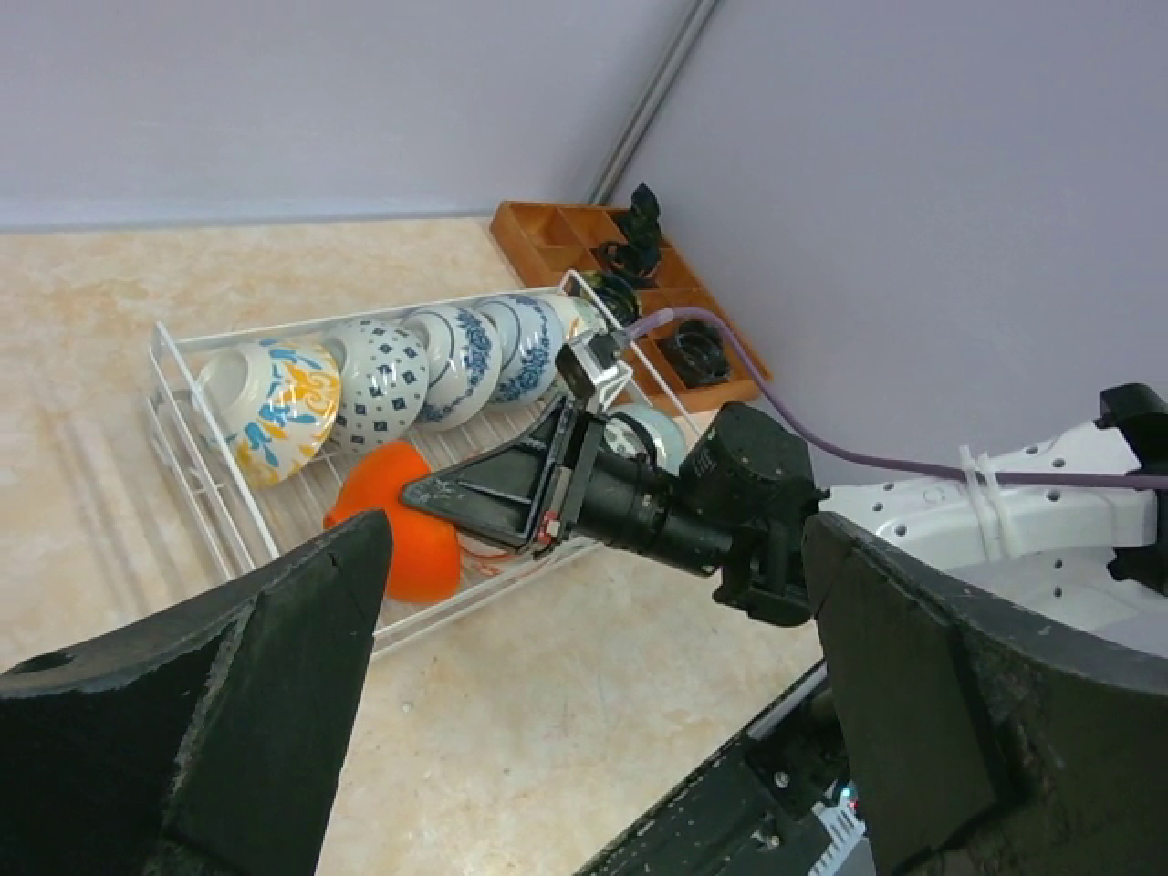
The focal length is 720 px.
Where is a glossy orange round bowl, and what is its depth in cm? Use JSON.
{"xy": [424, 566], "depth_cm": 43.4}
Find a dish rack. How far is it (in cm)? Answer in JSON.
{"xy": [261, 528], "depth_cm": 43.0}
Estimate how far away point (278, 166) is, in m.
0.765
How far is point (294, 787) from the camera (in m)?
0.104
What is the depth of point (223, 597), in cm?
9.8
